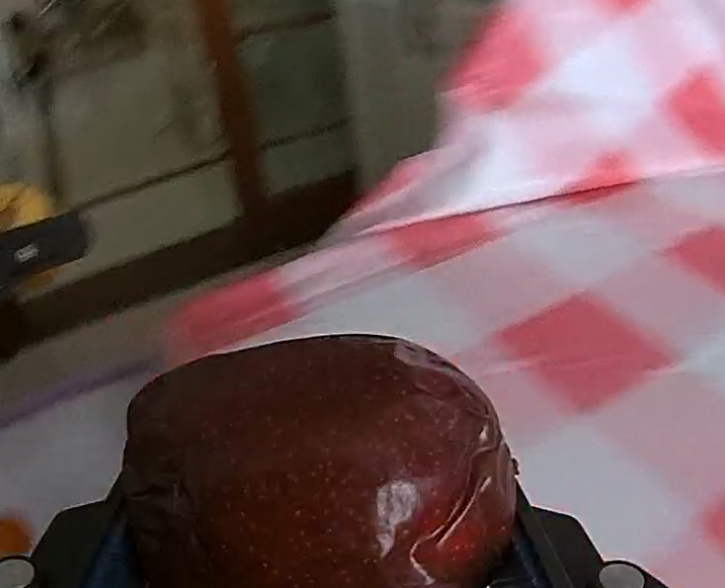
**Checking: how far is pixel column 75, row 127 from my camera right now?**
1458 mm.

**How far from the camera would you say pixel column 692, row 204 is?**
327 mm.

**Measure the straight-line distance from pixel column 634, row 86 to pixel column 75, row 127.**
1479 mm.

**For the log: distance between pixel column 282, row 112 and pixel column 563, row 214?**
1392 mm.

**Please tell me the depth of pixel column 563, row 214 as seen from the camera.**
329 mm.

